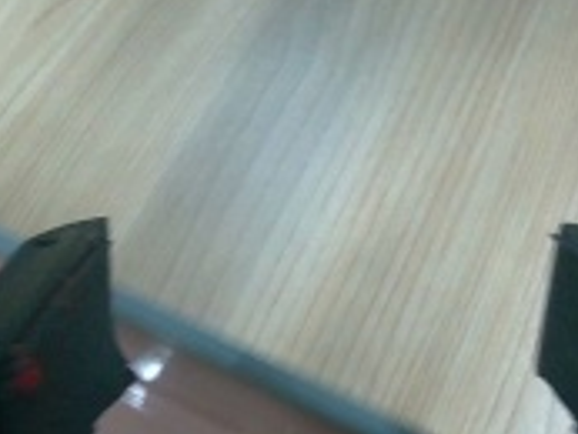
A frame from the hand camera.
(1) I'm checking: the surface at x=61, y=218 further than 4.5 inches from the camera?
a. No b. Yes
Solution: b. Yes
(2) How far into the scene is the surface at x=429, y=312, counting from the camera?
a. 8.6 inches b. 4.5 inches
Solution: a. 8.6 inches
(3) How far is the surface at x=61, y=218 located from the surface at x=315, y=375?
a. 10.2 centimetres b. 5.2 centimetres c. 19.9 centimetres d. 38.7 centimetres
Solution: a. 10.2 centimetres
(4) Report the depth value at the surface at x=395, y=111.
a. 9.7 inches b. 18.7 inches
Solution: a. 9.7 inches
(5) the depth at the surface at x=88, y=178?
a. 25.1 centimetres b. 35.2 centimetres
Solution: a. 25.1 centimetres
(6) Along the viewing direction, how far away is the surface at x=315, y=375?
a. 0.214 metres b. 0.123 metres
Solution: a. 0.214 metres
